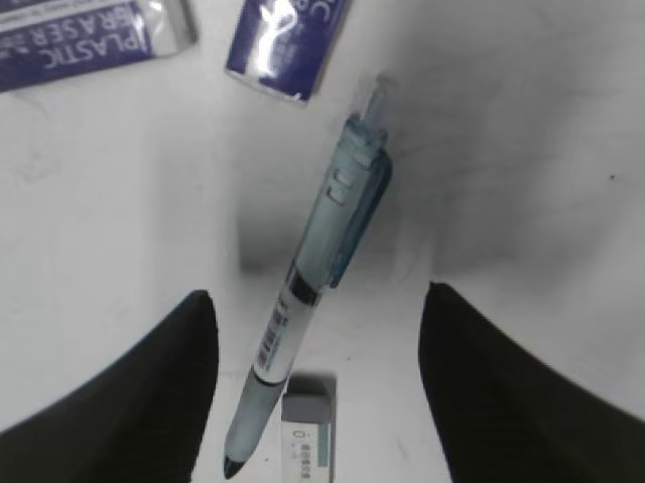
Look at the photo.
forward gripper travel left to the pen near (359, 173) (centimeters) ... 1
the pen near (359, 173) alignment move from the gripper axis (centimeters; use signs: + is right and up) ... [1, 4]
